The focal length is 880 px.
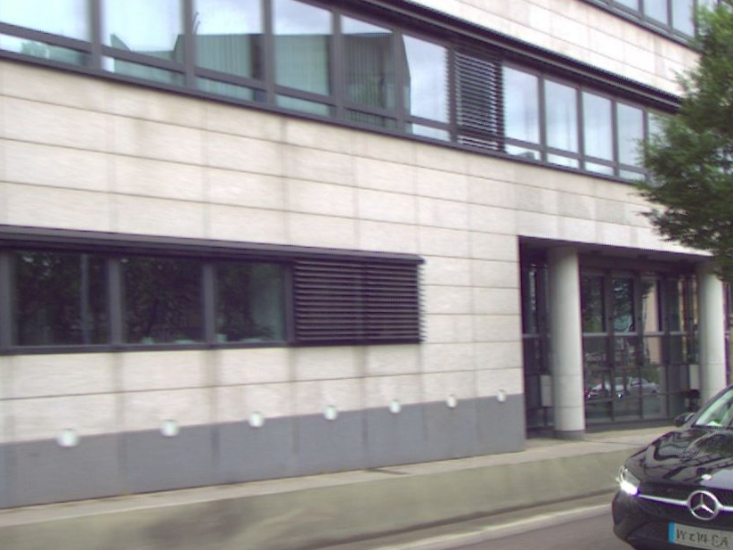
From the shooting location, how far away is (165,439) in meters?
11.4

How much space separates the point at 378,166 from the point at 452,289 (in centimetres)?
265

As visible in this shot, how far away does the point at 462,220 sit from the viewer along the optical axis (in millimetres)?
16443

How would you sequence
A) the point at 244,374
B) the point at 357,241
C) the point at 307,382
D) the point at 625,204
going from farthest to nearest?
the point at 625,204 > the point at 357,241 > the point at 307,382 > the point at 244,374

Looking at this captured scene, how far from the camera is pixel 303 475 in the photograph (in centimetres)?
1278

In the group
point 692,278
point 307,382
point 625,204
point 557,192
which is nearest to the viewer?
point 307,382

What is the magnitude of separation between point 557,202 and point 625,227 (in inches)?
106

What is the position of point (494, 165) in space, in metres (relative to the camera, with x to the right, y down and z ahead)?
(2.37, -1.96, 17.28)

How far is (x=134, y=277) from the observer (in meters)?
22.5

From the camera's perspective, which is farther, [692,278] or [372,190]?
[692,278]

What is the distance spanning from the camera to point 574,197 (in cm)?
1923

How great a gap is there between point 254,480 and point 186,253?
3.19 m

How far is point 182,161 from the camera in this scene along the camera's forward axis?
1204 cm

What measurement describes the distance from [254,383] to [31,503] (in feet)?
12.2

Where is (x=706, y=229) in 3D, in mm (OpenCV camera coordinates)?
(5689, -705, 15797)

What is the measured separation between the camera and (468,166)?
16684 mm

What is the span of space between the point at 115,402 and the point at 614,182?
13305mm

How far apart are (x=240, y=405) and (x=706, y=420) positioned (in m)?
6.63

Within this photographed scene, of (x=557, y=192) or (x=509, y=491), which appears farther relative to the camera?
(x=557, y=192)

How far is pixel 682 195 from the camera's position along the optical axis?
17195mm

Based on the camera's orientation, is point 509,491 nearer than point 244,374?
Yes

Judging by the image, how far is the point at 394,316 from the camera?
1580cm

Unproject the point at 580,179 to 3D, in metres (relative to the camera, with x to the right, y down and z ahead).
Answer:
(4.44, -1.89, 19.44)
